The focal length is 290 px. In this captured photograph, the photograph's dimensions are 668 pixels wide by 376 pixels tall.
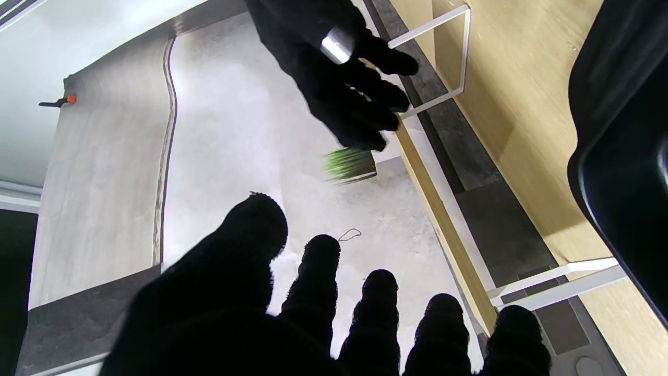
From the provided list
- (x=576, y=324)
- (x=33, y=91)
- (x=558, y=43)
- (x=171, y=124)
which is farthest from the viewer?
(x=33, y=91)

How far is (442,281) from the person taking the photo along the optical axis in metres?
0.492

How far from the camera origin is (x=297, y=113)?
698mm

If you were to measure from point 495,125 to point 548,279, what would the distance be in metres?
0.232

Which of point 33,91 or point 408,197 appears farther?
point 33,91

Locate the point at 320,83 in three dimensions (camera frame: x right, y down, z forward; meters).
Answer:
(-0.013, -0.080, 0.213)

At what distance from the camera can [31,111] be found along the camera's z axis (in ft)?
3.466

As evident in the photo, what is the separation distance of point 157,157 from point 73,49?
0.640 meters

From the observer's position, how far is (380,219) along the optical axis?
1.828ft

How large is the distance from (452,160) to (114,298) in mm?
749

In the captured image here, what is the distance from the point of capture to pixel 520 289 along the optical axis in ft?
1.433

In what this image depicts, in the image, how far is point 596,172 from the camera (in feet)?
0.662

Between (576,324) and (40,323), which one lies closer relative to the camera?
(576,324)

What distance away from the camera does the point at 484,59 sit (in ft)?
1.136

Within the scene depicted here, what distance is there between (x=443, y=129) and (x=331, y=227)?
31.4cm

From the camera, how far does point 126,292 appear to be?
58.5cm

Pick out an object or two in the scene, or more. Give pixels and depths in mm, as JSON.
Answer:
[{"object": "black tray", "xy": [626, 157], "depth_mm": 193}]

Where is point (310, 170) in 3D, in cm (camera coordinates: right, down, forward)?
(-6.1, -4.6, 63.0)
